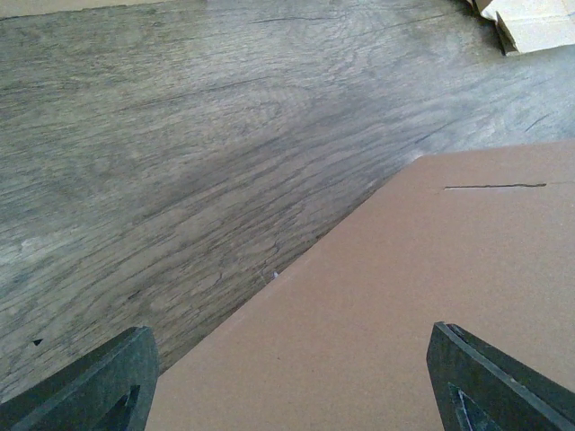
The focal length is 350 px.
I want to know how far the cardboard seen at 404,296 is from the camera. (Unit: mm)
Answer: 166 millimeters.
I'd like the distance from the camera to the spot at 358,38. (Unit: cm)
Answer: 32.1 centimeters.
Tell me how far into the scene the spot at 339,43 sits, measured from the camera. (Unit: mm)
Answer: 309 millimeters.
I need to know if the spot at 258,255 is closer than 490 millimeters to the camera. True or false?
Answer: True.
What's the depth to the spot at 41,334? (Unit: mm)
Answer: 183 millimeters.
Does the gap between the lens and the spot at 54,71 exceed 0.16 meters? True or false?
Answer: True.
